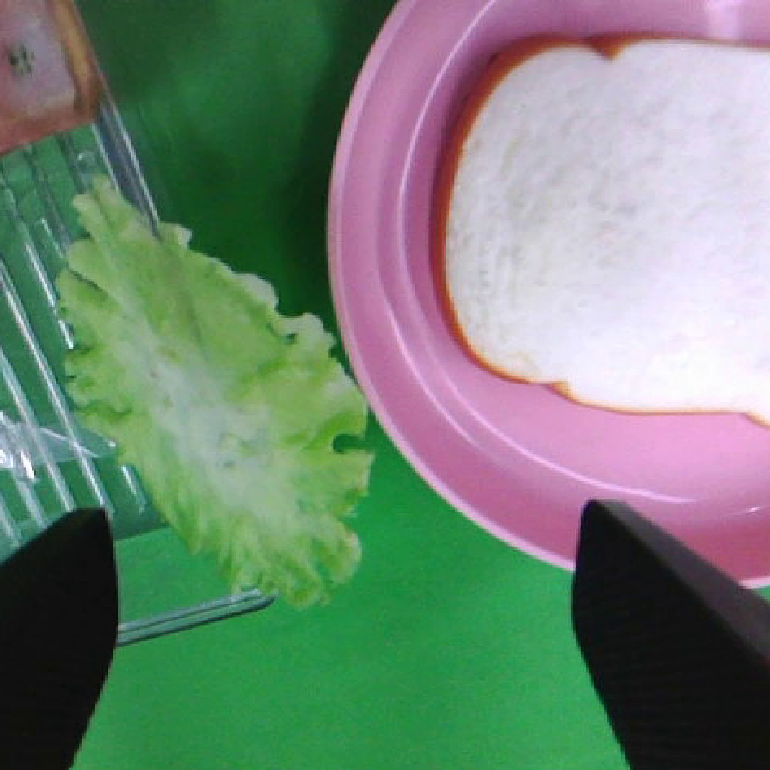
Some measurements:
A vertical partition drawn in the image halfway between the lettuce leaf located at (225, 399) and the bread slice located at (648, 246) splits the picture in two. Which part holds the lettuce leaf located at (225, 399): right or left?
Left

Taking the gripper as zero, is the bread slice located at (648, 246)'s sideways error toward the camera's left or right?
Right

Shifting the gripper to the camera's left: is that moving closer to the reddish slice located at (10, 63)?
Yes

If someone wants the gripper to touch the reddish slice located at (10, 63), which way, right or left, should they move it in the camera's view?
Left

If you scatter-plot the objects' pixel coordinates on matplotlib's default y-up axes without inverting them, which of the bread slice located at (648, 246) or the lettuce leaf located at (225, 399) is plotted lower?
The bread slice

